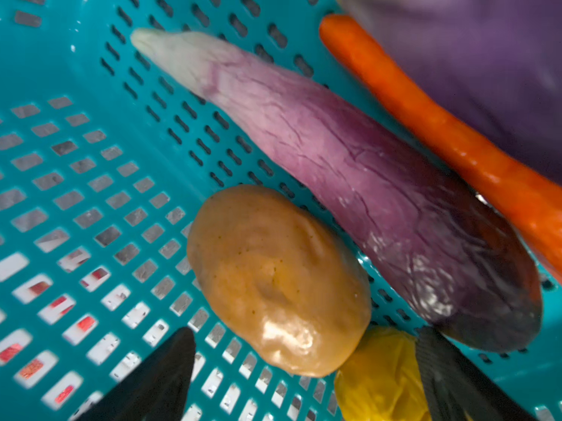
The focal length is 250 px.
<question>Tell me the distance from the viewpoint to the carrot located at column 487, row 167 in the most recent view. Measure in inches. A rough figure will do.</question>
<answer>Approximately 3 in.</answer>
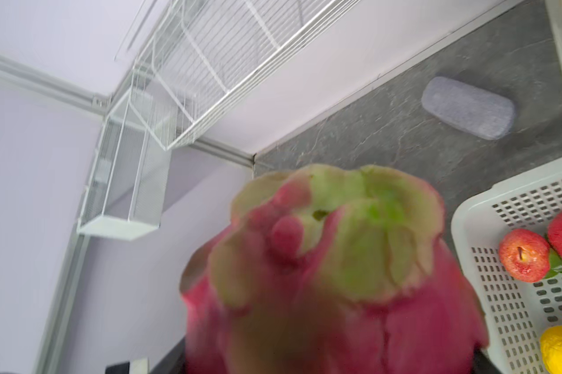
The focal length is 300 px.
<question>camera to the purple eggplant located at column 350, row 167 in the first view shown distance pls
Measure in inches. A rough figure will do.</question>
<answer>About 3 in from the camera.</answer>
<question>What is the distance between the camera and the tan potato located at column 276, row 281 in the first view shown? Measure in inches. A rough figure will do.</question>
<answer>The camera is 4 in from the tan potato located at column 276, row 281 in the first view shown.</answer>
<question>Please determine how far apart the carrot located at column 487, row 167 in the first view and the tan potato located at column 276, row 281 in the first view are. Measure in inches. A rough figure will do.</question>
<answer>The distance is about 3 in.</answer>
